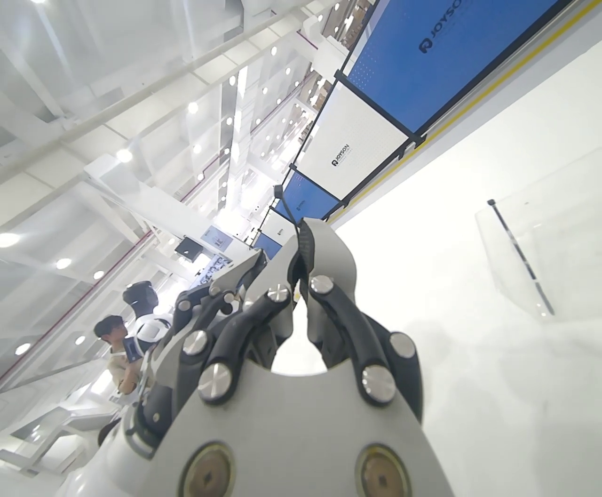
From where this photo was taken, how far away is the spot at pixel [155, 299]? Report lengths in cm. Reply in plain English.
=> The distance from the camera to the spot at pixel [155, 299] is 141.8 cm.
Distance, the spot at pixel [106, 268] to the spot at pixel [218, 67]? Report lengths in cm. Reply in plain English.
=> In the real scene, the spot at pixel [106, 268] and the spot at pixel [218, 67] are separated by 486.9 cm, point to point.
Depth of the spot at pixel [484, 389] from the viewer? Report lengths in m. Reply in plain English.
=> Seen from the camera, the spot at pixel [484, 389] lies at a depth of 0.155 m.
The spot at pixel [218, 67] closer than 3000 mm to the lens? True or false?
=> False.
